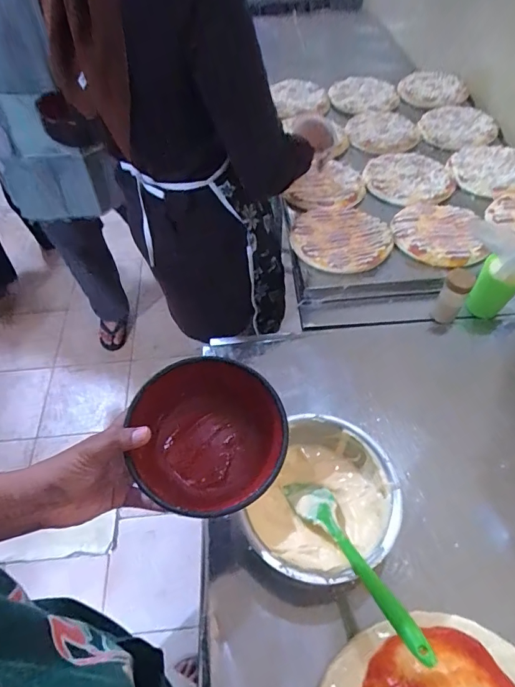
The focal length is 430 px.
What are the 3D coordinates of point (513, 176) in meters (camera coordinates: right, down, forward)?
(0.605, -0.396, 1.028)

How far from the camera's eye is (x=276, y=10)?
6.449 ft

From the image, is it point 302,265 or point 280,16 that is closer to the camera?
point 302,265

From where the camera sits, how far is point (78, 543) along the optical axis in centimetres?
130.1

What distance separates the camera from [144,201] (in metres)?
0.788

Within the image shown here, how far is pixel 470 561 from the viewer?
2.383ft

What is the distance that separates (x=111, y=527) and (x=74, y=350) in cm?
77.0

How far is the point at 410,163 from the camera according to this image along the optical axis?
1.086 meters

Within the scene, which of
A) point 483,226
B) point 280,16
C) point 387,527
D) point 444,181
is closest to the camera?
point 387,527

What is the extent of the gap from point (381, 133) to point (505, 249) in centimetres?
67.8

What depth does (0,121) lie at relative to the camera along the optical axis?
101.5cm

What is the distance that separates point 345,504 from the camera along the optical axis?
21.90 inches

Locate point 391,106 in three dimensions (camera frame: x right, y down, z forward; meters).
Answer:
(0.393, -0.696, 1.276)

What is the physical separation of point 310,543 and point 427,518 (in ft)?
1.082

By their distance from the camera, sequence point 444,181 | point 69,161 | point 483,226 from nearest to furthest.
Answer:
1. point 483,226
2. point 444,181
3. point 69,161

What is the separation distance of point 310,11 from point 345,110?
1223 mm

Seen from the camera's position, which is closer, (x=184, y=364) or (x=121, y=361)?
(x=184, y=364)

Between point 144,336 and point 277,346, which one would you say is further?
point 144,336

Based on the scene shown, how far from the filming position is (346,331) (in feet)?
2.586

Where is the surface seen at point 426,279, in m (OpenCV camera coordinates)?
(0.329, -0.125, 0.848)

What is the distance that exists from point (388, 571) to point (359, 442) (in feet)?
1.177

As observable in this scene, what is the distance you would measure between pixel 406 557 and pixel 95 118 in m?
0.998

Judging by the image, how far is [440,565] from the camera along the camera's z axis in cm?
74.1
